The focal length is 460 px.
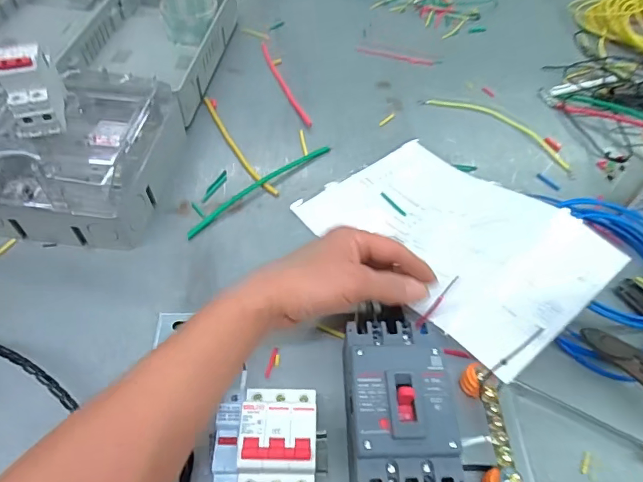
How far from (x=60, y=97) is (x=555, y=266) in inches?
21.16

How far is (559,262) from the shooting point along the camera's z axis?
0.458m

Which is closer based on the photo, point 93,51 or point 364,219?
point 364,219

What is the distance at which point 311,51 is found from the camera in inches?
29.03

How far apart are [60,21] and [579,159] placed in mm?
825

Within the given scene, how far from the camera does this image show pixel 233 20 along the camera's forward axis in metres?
0.755

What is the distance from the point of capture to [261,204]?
0.546 metres

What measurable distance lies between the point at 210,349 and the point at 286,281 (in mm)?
71

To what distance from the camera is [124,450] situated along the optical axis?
0.249m

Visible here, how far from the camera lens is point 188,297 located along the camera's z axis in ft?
1.522

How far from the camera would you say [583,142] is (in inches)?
25.11

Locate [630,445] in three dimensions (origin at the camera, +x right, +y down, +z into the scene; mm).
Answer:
(270, 179, 401)

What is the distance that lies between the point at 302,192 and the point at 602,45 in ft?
1.921

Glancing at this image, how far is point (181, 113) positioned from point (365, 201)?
0.262m

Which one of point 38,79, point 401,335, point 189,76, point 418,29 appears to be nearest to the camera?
point 401,335

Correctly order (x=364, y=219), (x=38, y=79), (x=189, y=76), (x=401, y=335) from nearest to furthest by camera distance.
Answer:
(x=401, y=335) < (x=38, y=79) < (x=364, y=219) < (x=189, y=76)

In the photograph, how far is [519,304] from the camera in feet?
1.394

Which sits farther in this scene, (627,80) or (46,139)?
(627,80)

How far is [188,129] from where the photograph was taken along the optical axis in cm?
61.1

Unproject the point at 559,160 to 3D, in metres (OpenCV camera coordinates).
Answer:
(0.318, -0.108, 0.612)

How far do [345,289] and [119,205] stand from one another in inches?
10.65

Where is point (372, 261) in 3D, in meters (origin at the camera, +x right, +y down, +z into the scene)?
(0.042, 0.017, 0.383)

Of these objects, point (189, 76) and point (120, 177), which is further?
point (189, 76)
